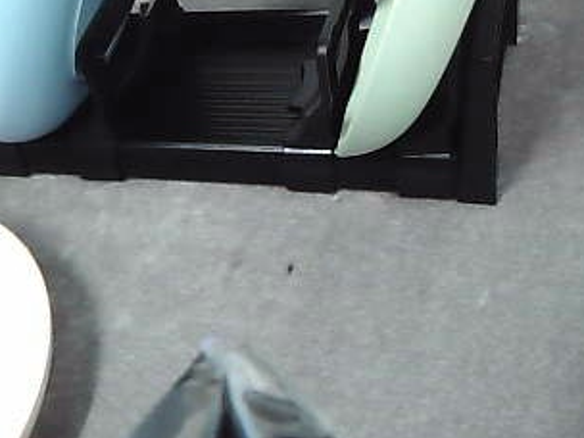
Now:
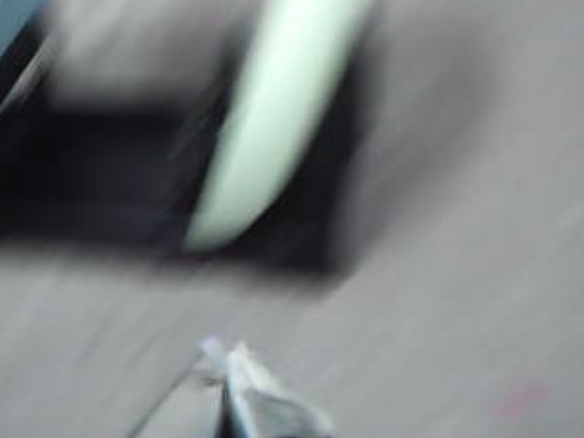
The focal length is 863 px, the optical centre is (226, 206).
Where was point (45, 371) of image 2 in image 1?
[182, 302]
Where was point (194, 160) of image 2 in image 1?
[330, 75]
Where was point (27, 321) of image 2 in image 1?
[161, 251]
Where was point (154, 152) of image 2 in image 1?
[281, 67]
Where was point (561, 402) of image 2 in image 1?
out of view
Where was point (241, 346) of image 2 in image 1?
[386, 273]
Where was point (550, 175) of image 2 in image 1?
out of view
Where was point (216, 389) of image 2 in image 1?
on the gripper
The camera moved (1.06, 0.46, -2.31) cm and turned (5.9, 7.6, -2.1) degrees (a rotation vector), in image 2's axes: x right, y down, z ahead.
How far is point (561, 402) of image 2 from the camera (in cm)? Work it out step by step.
In image 1: out of view, so can't triangulate
Estimated depth ≈ 33.8 cm
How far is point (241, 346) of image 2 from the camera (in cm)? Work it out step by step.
In image 1: (386, 273)
Lens distortion: small
Without the rotation = (386, 273) rotated by (-5.9, -7.6, 2.1) degrees = (267, 366)
Parallax in x = 267 - 241 = 26 px
Pixels from centre = 267 - 226 = 41 px
Depth = (focal length · move right - pixels from centre · move ahead) / parallax = (863 · 1.06 - 41 · (-2.31)) / 26 = (914.78 - (-94.71)) / 26 = 1009.49 / 26 = 38.8 cm
